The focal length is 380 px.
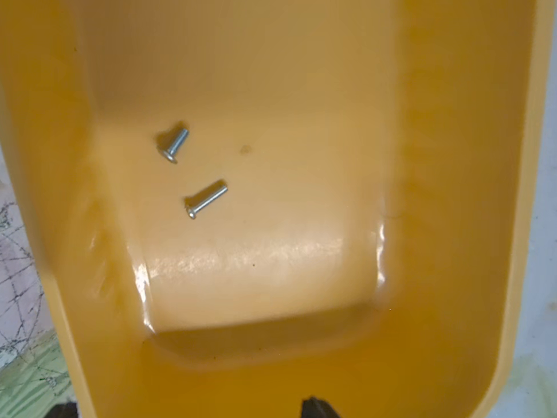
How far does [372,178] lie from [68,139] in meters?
0.14

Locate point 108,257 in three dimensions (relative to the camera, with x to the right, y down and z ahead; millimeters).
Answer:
(-81, 22, 171)

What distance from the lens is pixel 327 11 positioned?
173mm

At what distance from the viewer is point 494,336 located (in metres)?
0.17

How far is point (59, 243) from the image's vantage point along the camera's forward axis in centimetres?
12.2

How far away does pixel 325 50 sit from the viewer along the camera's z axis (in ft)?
0.58

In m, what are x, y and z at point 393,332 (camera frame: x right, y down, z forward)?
(0.055, 0.059, 0.216)

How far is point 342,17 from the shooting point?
0.575 feet

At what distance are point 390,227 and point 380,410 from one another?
8.0cm

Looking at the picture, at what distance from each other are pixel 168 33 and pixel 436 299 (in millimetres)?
161

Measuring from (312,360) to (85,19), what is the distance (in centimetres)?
19.2

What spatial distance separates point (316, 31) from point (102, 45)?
3.64 inches

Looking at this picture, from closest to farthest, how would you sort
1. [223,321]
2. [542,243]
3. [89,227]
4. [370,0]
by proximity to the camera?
[89,227], [370,0], [223,321], [542,243]

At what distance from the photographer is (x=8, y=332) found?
0.18 m

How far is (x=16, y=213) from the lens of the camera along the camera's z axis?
0.17m

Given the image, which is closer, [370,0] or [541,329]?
[370,0]

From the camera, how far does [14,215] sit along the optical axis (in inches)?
6.57

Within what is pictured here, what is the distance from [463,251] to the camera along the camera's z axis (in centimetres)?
17.4

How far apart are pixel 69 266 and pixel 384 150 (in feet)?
0.49

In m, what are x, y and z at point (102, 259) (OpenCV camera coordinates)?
(-0.081, 0.022, 0.165)

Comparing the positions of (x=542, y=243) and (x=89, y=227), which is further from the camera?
(x=542, y=243)

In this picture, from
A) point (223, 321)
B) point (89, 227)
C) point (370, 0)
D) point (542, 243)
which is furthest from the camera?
point (542, 243)

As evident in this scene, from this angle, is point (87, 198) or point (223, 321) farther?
point (223, 321)
